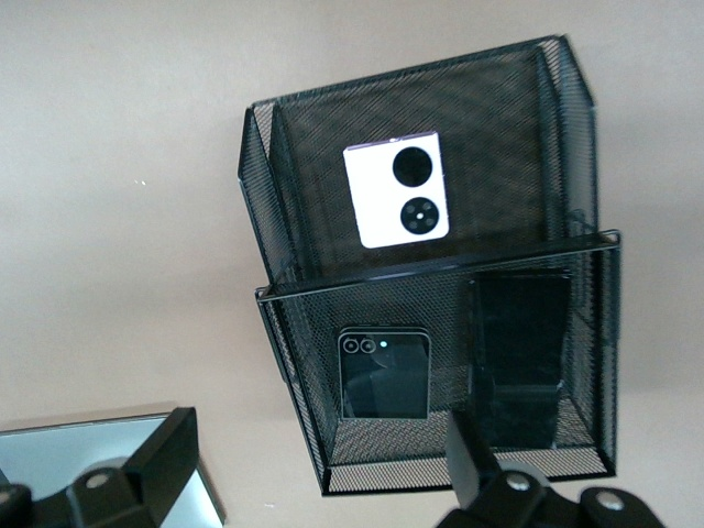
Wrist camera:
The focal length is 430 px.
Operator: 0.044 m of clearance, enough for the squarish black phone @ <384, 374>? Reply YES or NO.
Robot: NO
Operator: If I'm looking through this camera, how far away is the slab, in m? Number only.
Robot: 0.319
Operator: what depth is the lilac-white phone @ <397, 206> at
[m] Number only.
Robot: 0.351
